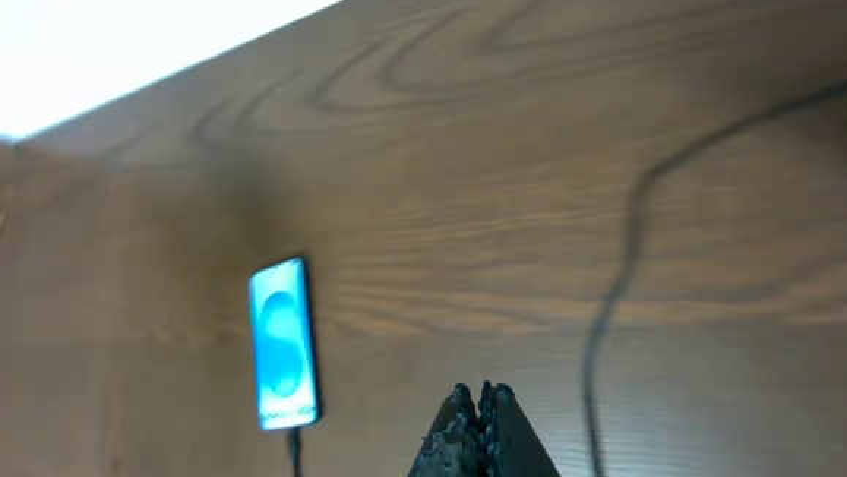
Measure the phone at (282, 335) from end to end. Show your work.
True span ≈ 15.4 cm
Opposite edges: (276, 264), (290, 426)
Span in pixels = √((290 - 276)² + (426 - 264)²) = 163 px
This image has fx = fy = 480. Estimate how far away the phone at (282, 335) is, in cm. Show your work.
Depth = focal length · true span / span in pixels = 480 · 15.4 / 163 = 45.3 cm
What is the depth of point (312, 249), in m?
0.463
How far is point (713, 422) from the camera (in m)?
0.291
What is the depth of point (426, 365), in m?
0.388
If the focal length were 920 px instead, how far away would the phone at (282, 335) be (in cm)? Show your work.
Depth = focal length · true span / span in pixels = 920 · 15.4 / 163 = 86.9 cm
